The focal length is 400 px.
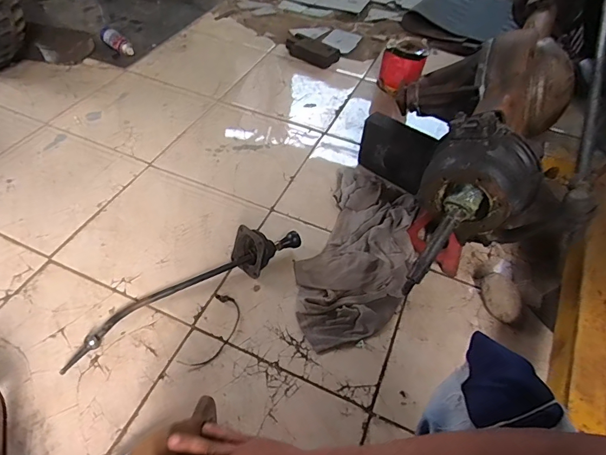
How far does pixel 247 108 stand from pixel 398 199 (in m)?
0.618

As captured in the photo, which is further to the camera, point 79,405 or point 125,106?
point 125,106

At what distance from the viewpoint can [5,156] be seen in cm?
110.3

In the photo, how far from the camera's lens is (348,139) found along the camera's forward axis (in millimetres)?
1316

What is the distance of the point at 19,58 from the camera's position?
1394 mm

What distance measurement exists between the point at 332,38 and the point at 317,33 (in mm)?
69

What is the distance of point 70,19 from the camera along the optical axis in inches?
65.00

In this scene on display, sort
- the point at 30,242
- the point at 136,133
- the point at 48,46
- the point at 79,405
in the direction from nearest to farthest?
the point at 79,405 → the point at 30,242 → the point at 136,133 → the point at 48,46

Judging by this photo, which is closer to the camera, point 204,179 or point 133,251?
point 133,251

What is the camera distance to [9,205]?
3.253 ft

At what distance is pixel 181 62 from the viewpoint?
1.517 m

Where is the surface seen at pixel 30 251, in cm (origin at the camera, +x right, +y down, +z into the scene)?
(-65.3, 5.7, 91.3)

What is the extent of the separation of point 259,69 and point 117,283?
3.180 ft

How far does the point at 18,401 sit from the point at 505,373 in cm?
80.8

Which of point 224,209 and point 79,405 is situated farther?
point 224,209

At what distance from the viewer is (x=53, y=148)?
3.767 ft

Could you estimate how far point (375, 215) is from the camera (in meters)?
1.057

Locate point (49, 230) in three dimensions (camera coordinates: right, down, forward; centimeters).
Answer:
(-63.2, 0.8, 95.9)

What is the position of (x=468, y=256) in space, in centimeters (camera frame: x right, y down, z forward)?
(40.4, 7.4, 103.4)

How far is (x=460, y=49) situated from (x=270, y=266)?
48.65 inches

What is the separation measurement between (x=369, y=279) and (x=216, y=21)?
1337 millimetres

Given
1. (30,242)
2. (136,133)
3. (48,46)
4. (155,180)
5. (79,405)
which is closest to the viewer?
(79,405)

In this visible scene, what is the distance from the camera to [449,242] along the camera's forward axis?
3.317 feet
